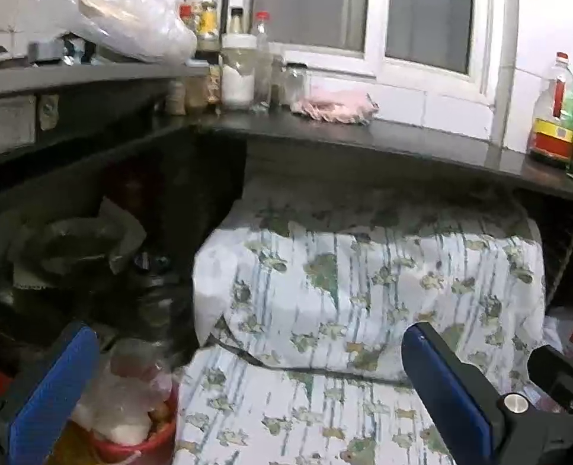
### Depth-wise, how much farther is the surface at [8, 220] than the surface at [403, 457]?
12.8cm.

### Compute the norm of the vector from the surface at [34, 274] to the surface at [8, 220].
17.8cm.

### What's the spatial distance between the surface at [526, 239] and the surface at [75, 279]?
88.9cm.

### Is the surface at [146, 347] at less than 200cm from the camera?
Yep.

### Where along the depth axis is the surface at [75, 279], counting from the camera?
64.5cm.

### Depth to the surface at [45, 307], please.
58.8cm.

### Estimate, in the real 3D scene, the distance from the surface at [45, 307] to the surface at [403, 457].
72.6cm.

